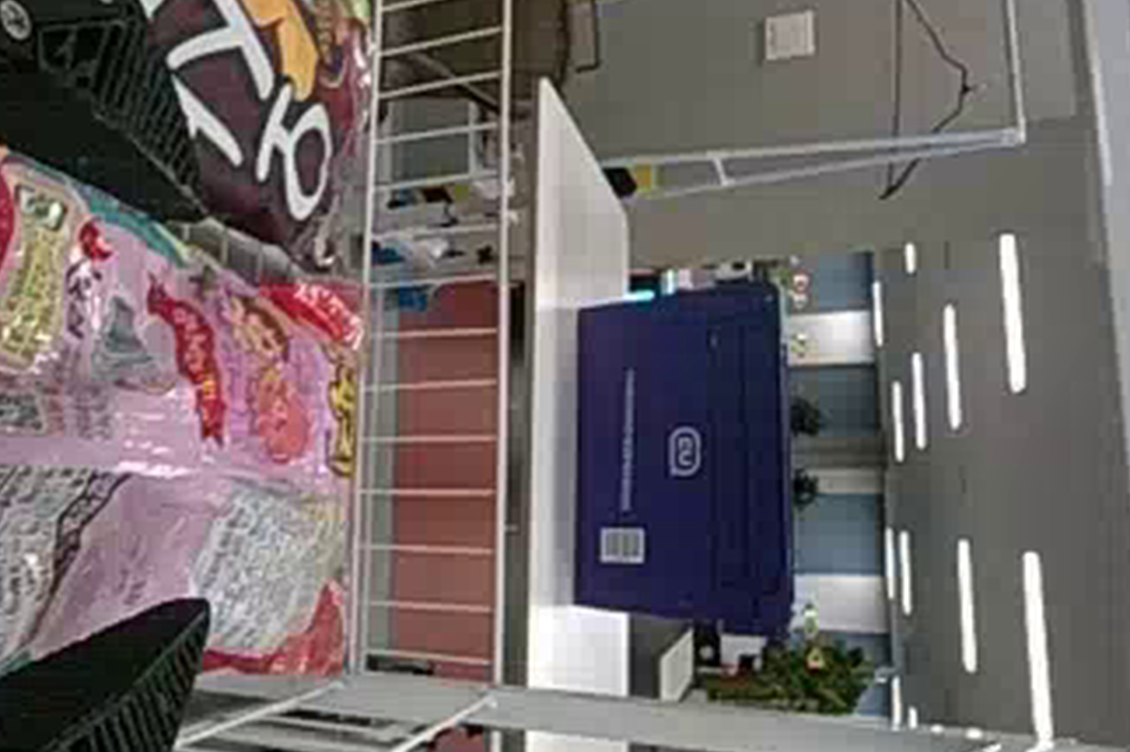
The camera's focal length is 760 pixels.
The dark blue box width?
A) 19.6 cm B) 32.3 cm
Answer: B
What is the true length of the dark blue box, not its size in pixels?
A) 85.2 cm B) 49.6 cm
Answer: B
